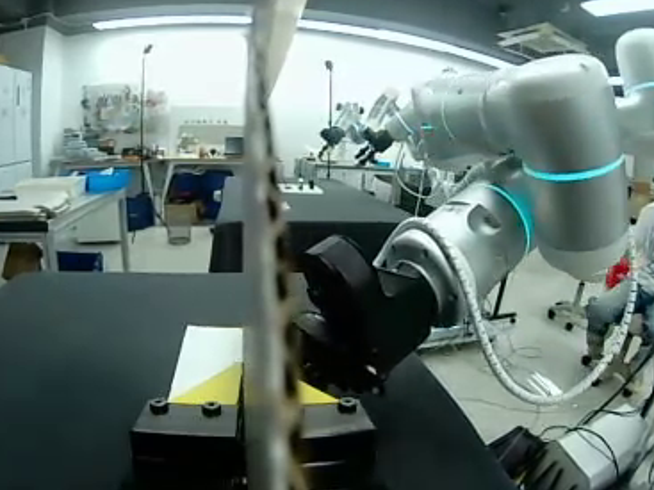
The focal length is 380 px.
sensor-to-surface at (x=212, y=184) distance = 4.09 metres
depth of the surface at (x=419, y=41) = 4.36 metres
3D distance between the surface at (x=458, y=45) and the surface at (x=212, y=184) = 3.73 metres
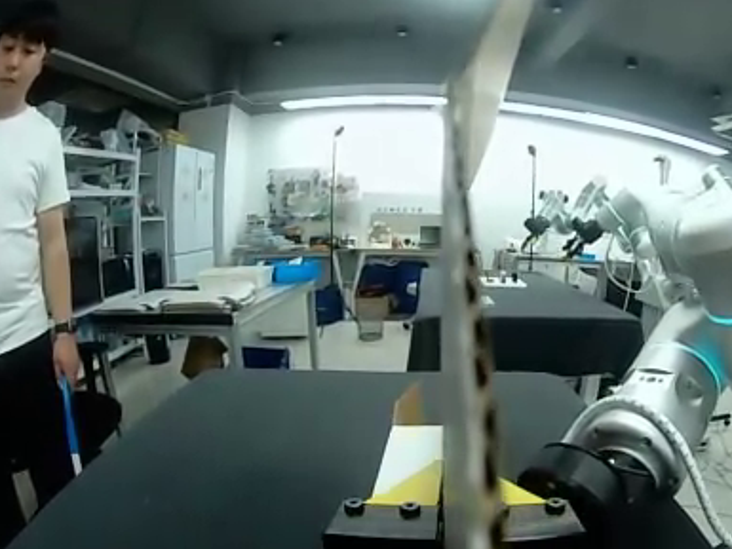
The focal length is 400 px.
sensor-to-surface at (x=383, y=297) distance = 3.92 metres
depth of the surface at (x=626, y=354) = 1.06 metres
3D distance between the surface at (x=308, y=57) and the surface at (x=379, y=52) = 0.82 metres
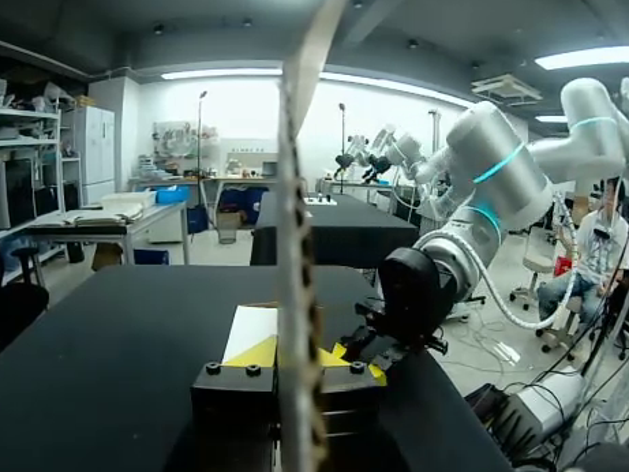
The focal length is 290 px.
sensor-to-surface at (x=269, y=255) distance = 1.15 metres
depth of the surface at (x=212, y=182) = 4.26 metres
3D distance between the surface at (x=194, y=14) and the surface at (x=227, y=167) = 2.59 metres
